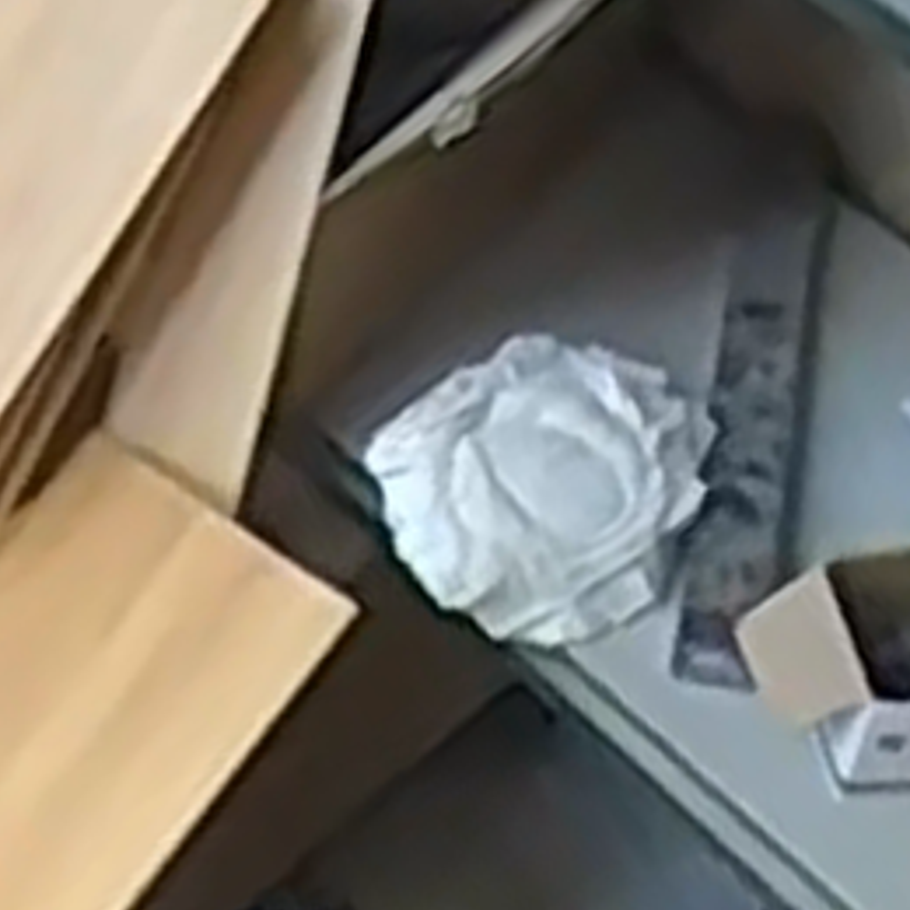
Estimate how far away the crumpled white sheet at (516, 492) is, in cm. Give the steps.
Opposite edges: (362, 461), (705, 461)
Physical size: about 18.5 cm
Size in the image = 705 - 362 = 343 px
Focal length: about 2760 px
Distance = focal length * physical size / size in the image = 2760 * 18.5 / 343 = 148.9 cm
